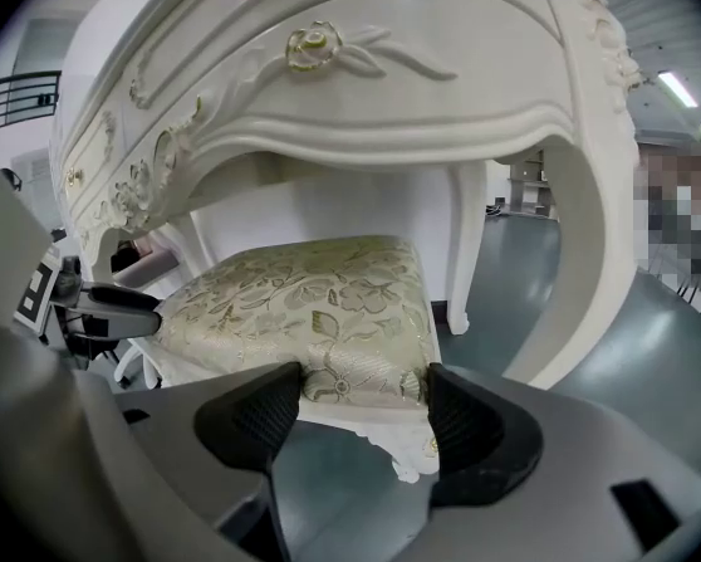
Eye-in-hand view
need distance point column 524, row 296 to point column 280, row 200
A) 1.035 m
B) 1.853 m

A)

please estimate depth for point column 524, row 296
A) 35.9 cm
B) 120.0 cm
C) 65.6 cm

C)

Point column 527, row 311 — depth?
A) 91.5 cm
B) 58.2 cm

B)

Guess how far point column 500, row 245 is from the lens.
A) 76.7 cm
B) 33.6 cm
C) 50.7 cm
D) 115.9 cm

D)

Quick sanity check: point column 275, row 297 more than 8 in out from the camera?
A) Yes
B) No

B)

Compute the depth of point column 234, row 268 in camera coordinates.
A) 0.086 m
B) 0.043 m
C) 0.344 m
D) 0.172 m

D)

